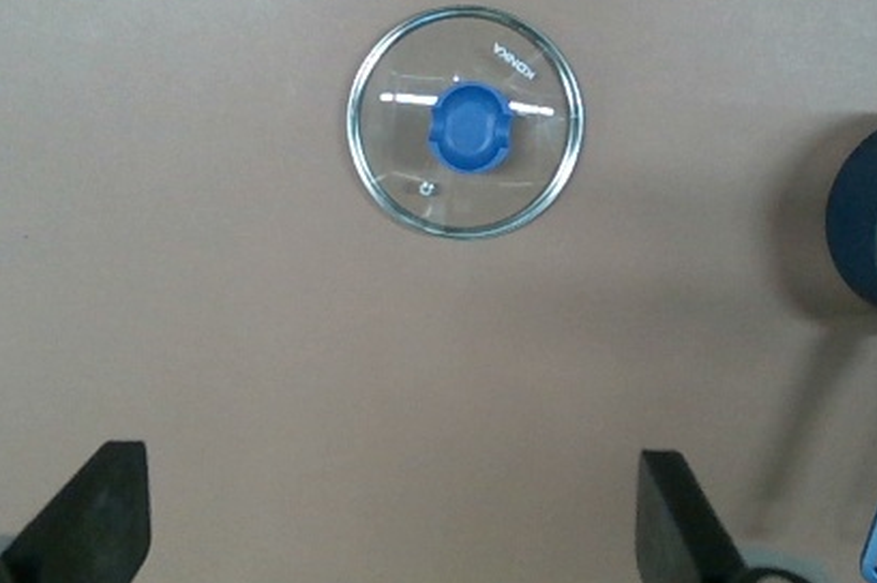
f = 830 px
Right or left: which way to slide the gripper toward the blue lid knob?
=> Right.
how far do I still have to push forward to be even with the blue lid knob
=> 40.9 cm.
